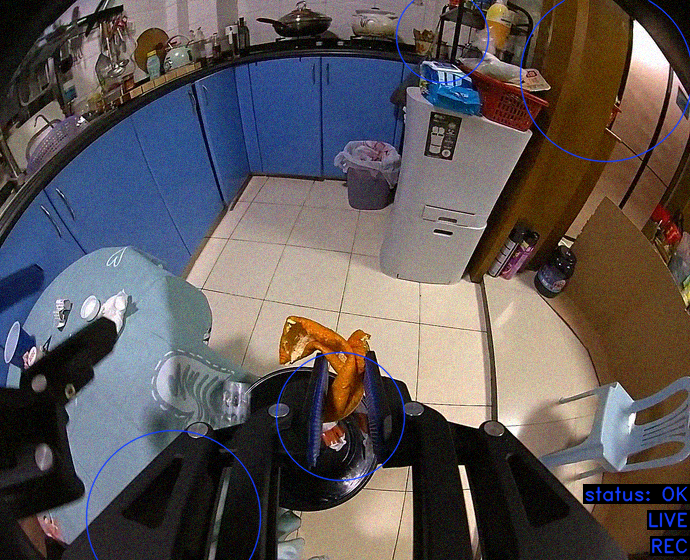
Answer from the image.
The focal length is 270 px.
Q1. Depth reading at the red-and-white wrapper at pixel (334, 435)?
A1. 0.524m.

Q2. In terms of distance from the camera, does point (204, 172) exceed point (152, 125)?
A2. Yes.

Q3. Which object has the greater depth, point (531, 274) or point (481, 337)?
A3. Point (531, 274).

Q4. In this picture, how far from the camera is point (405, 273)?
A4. 1.053m.

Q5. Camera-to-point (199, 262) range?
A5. 1.099m.

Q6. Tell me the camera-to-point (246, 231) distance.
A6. 1.220m.

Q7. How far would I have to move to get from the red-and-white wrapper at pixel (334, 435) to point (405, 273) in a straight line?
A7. 0.710m.

